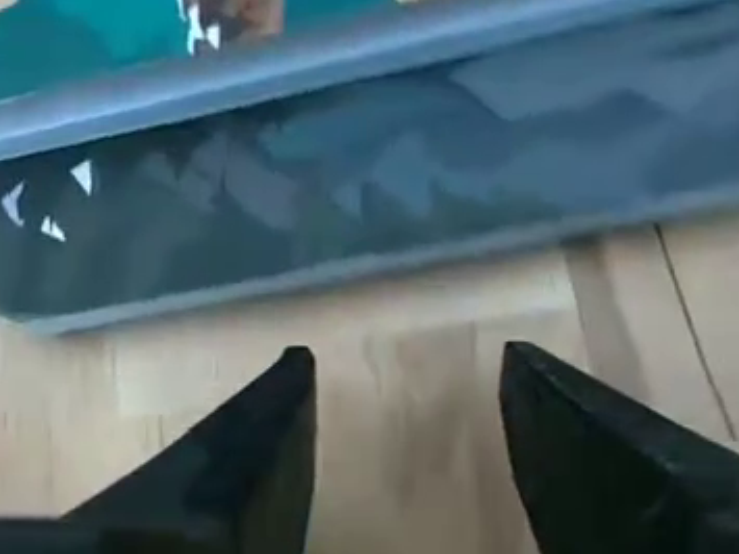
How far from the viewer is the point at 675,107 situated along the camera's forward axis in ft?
0.410

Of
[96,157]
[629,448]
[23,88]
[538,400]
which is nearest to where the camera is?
[629,448]

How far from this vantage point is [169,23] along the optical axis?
0.383 feet

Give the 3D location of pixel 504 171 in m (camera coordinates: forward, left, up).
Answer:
(0.127, -0.025, 0.020)

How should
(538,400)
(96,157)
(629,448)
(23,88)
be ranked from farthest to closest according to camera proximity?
1. (96,157)
2. (23,88)
3. (538,400)
4. (629,448)

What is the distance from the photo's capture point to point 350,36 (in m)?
0.119

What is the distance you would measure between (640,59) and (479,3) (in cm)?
3.4

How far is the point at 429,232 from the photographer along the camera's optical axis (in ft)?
0.411

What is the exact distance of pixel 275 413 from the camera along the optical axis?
7.9 centimetres

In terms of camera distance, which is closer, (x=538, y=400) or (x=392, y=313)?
(x=538, y=400)

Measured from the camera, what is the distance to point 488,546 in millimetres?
119

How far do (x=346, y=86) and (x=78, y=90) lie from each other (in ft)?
0.165

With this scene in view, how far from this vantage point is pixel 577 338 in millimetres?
128

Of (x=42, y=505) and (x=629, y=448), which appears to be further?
(x=42, y=505)

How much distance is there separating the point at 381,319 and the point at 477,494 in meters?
0.036

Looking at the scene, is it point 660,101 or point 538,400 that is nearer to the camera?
point 538,400

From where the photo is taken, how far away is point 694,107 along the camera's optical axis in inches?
4.90

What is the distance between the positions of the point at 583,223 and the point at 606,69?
0.100 ft

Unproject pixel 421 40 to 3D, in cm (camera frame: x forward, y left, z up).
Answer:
(12.2, -0.9, 4.3)

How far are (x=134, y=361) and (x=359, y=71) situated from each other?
0.072 meters

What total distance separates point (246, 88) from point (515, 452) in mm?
79

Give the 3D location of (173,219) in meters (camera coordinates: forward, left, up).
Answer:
(0.131, 0.039, 0.011)

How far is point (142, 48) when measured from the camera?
4.56 inches
